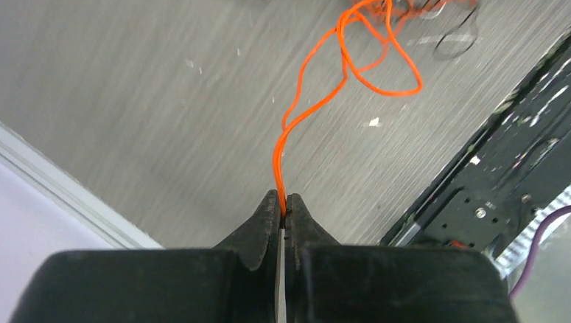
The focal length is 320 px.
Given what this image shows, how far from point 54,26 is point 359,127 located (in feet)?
1.43

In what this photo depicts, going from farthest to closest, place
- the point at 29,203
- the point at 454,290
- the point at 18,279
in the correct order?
the point at 29,203
the point at 18,279
the point at 454,290

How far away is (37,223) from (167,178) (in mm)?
237

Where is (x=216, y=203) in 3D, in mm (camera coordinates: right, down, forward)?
(-96, 57, 441)

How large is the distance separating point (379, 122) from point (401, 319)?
37.4 cm

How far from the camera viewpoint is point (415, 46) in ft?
1.19

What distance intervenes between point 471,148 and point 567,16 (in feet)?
0.54

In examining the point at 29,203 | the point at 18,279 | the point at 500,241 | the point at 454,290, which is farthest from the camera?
the point at 29,203

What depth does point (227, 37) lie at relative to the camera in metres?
0.40

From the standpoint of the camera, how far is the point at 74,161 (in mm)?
468

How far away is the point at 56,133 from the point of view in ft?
1.52

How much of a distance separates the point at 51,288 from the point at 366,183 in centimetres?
38.9

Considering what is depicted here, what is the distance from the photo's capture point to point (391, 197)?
398 millimetres

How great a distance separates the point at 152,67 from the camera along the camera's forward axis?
0.42 m

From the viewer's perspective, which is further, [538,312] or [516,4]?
[538,312]

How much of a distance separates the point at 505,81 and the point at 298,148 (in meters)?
0.25

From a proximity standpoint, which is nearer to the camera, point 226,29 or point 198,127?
point 226,29

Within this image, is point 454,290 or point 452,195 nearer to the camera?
point 454,290

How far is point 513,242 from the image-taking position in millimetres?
378

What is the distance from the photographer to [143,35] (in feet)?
1.36

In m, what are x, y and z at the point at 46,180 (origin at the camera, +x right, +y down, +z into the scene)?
(-0.388, 0.030, 0.512)

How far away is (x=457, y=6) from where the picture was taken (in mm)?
347

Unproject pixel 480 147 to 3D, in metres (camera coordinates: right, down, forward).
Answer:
(0.228, -0.016, 0.370)
